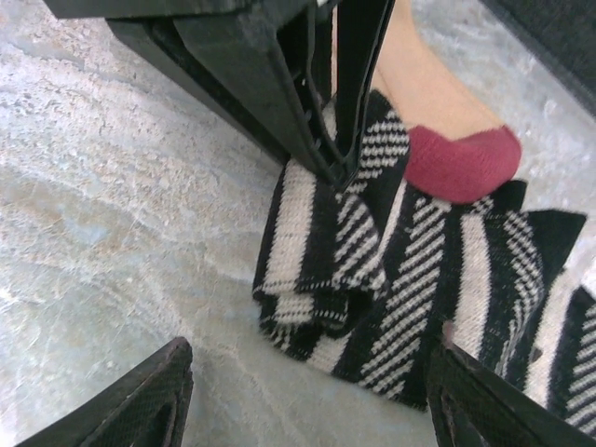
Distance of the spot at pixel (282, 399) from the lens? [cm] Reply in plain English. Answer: In this image, the depth of the spot at pixel (282, 399) is roughly 11.6 cm.
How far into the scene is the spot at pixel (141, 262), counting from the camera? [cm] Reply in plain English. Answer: The camera is separated from the spot at pixel (141, 262) by 12.0 cm.
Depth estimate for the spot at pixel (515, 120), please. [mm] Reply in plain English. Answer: The spot at pixel (515, 120) sits 218 mm from the camera.
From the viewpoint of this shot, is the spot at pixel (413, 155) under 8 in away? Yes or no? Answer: Yes.
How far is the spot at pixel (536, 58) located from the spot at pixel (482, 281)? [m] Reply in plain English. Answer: From the spot at pixel (536, 58) to the spot at pixel (482, 281) it is 0.209 m.
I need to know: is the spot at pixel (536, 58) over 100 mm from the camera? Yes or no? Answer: Yes.
